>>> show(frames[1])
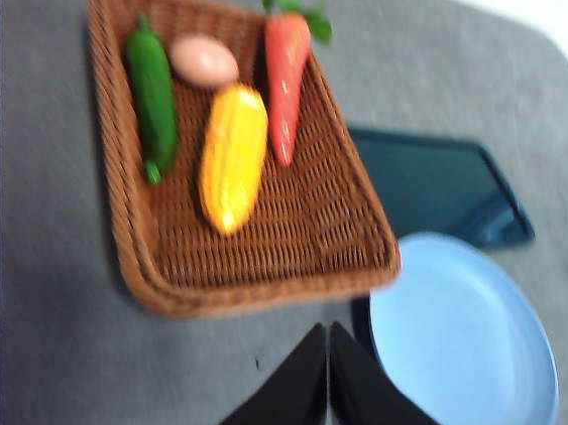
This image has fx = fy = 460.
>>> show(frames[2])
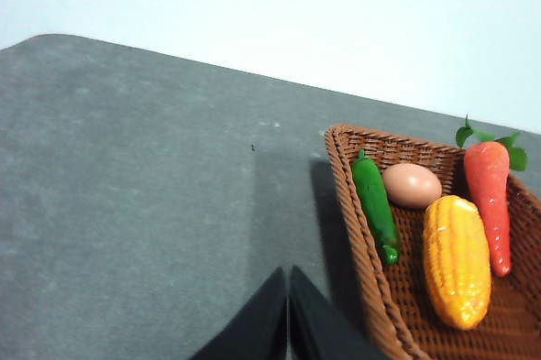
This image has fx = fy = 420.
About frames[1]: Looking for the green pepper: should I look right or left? left
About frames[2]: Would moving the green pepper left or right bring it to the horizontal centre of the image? left
